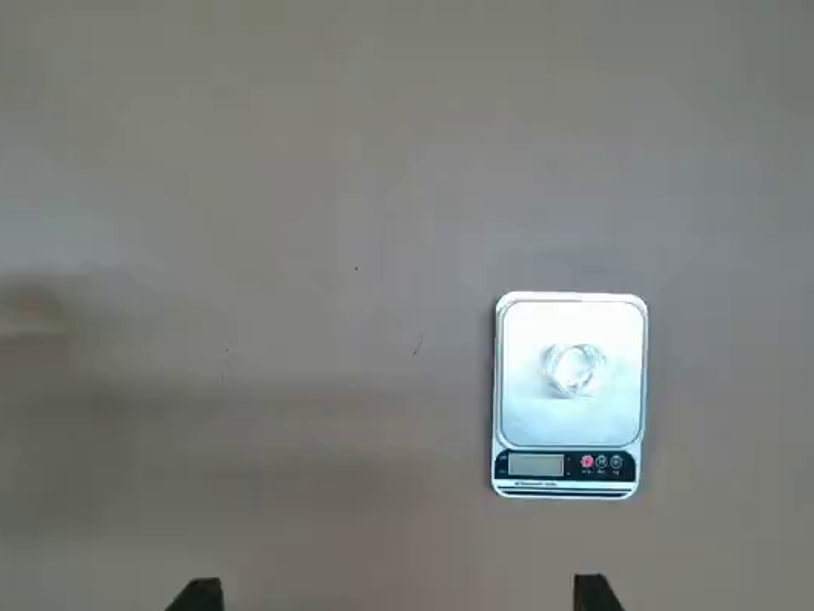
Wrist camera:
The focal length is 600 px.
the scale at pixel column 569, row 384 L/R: Right
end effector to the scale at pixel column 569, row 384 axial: 0.41 m
